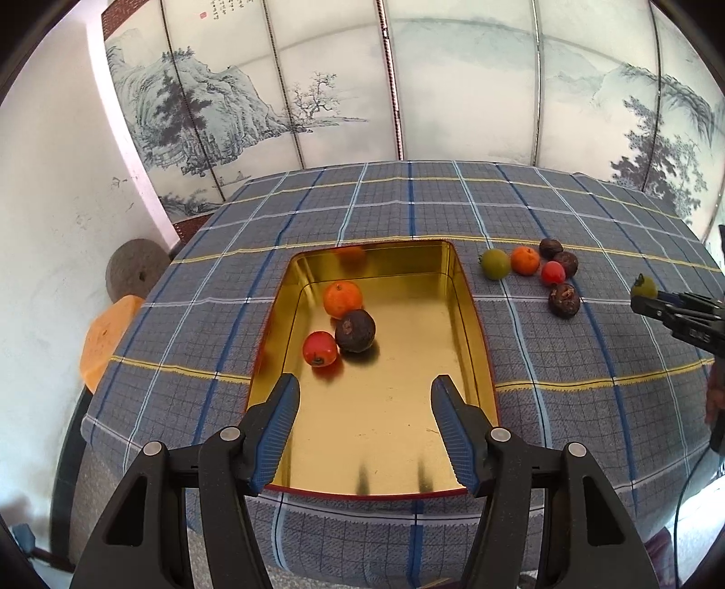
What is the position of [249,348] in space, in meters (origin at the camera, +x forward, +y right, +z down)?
(0.281, -0.123, 0.045)

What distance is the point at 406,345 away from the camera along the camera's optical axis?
0.845ft

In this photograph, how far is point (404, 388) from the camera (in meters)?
0.228

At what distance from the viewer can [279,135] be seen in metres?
1.006

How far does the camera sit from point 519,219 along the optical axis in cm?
37.5

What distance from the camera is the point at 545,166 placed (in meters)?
0.751

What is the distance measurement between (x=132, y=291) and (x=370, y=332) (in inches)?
60.87

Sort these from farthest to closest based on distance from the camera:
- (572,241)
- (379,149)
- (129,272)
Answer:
(129,272) → (379,149) → (572,241)

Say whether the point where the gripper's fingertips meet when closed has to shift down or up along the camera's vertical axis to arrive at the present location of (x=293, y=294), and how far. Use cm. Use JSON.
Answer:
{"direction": "up", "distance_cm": 4.8}

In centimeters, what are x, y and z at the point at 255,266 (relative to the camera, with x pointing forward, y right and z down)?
(38.2, -15.7, -5.9)

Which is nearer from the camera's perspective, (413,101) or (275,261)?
(275,261)

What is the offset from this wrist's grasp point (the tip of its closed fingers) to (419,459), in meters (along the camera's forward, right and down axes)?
(0.055, 0.043, 0.081)

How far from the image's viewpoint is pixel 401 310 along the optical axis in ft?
0.936

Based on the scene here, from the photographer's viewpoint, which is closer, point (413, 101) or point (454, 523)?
point (454, 523)

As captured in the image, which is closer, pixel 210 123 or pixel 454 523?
pixel 454 523

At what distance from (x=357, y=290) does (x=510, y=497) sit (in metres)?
0.242

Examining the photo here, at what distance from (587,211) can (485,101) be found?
548 mm

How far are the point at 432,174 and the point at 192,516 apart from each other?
655 mm

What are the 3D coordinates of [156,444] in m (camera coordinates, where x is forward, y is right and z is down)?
(0.061, -0.064, 0.043)

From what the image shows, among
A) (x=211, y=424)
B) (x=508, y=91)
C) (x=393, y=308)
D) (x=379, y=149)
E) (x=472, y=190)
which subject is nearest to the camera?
(x=211, y=424)

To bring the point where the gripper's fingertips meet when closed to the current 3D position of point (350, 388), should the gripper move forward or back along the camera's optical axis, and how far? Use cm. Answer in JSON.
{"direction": "forward", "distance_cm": 10.5}

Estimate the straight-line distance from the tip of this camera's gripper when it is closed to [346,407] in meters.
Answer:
0.107

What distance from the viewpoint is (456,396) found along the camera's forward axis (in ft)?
0.310

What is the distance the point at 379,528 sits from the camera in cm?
15.0

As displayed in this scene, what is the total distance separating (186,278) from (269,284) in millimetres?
183

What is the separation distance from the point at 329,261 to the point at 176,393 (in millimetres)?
233

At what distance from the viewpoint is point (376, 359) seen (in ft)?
0.824
